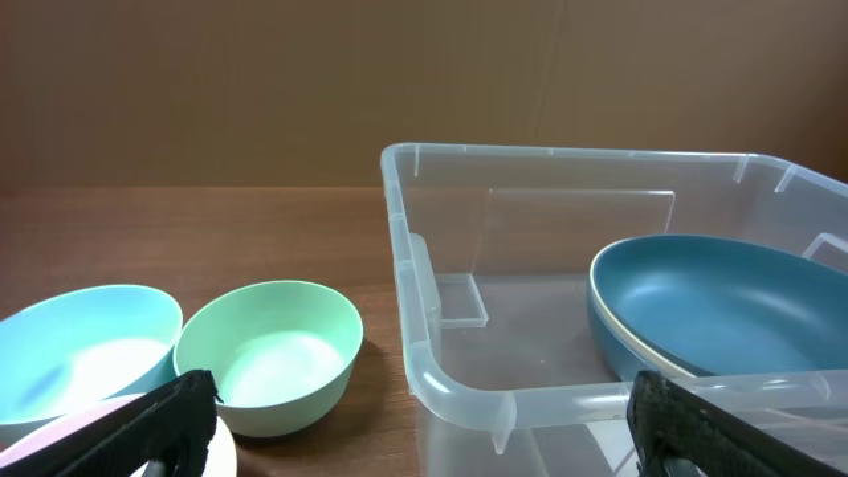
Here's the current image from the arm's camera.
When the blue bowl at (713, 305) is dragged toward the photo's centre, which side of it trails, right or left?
Right

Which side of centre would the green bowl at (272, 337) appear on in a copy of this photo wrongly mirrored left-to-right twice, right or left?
Left

